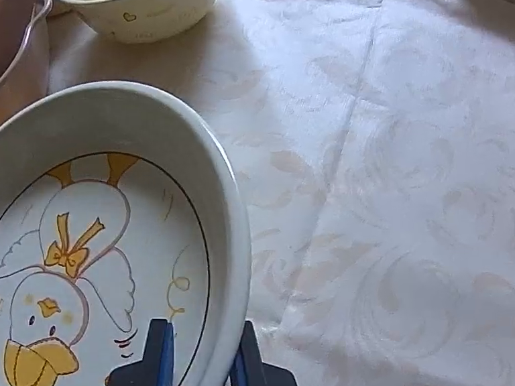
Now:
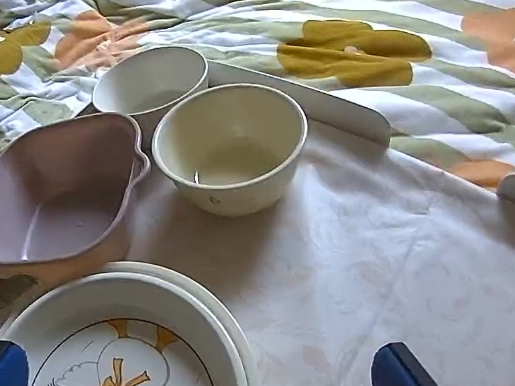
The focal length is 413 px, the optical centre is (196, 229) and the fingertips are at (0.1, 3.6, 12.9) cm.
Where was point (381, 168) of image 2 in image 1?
out of view
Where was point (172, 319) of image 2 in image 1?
[123, 134]
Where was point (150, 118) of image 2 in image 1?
out of view
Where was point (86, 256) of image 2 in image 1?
out of view
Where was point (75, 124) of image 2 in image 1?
out of view
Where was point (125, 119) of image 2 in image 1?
out of view
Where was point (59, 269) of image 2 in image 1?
out of view
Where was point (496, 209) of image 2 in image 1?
out of view
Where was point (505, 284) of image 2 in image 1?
[491, 65]
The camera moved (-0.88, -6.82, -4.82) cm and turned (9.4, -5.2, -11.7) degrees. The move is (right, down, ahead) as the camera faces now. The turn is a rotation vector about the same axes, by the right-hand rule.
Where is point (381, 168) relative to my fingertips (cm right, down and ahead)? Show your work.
Match in image 1: out of view, so can't triangulate
Depth ≈ 30.2 cm
Right of the camera ≈ 14.6 cm
Down from the camera ≈ -4.9 cm
Offset = (right, down, depth) - fingertips = (14.6, -4.9, 30.2) - (0.1, 3.6, 12.9) = (14.5, -8.5, 17.3) cm
Between the fingers? no
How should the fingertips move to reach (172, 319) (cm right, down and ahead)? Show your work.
Match in image 1: (123, 134)
Lens distortion: small
With the camera's turn undone = (123, 134) rotated by (-9.4, 5.2, 11.7) degrees = (176, 195)
Disparity in y = 195 - 319 = -124 px
Pixels from centre = 195 - 229 = -34 px
Depth = (focal length · move down - pixels from centre · move ahead) / disparity = (413 · (-6.82) - (-34) · (-4.82)) / (-124) = (-2816.66 - 163.88) / (-124) = -2980.54 / (-124) = 24.0 cm
Right of the camera = (x - centre x) · depth / focal length = (172 - 196) · 24.0 / 413 = -1.4 cm
Down from the camera = (y - centre y) · depth / focal length = (319 - 229) · 24.0 / 413 = 5.2 cm
Offset = (right, down, depth) - fingertips = (-1.4, 5.2, 24.0) - (0.1, 3.6, 12.9) = (-1.5, 1.6, 11.1) cm
Between the fingers? no
